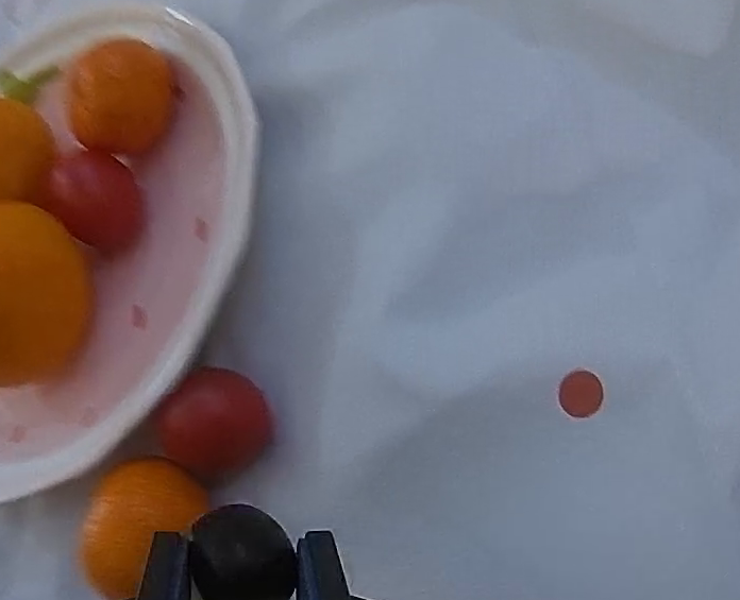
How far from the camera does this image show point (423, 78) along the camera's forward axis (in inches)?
7.23

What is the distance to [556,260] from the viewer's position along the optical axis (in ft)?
0.518

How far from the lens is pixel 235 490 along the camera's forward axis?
17.5 cm

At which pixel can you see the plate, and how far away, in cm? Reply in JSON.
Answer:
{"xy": [212, 106], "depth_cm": 20.7}

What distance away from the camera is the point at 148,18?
0.221 metres

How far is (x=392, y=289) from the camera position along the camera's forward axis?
0.171m

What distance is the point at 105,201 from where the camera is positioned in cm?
20.4

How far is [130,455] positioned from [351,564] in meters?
0.078

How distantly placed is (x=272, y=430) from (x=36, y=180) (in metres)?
0.134

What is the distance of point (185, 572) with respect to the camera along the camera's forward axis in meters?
0.104

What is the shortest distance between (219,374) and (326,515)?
0.159ft

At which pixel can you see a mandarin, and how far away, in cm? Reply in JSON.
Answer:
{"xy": [134, 520], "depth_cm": 15.9}

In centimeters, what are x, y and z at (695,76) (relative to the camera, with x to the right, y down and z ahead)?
(9.0, -6.2, 15.6)

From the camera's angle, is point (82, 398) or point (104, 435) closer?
point (104, 435)

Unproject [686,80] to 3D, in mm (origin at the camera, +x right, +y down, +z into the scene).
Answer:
(87, -61, 156)

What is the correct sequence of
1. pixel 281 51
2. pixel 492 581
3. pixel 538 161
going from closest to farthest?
pixel 492 581
pixel 538 161
pixel 281 51

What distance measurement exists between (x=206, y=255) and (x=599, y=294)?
11.9 cm

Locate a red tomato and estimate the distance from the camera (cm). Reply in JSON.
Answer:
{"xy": [217, 422], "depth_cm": 16.8}

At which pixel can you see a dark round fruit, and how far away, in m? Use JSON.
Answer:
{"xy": [240, 565], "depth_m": 0.111}

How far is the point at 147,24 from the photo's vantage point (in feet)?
0.727

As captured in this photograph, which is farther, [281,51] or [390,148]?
[281,51]
